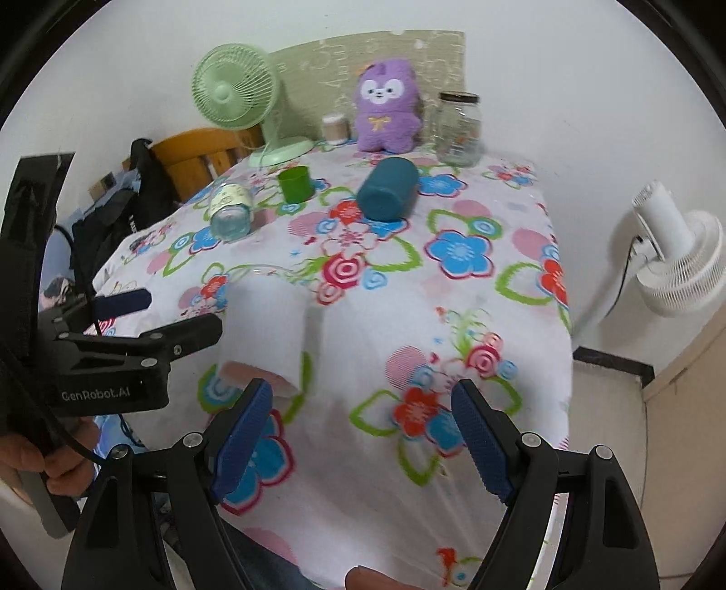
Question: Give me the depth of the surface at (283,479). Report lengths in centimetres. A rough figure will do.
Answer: I'd estimate 17 cm.

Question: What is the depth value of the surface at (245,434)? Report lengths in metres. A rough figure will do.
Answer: About 0.08 m.

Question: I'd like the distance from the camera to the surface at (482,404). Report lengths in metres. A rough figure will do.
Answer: Looks like 0.09 m.

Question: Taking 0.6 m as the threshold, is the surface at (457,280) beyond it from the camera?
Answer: no

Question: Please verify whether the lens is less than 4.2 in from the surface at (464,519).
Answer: no

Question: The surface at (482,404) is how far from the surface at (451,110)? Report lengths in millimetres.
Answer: approx 486 mm

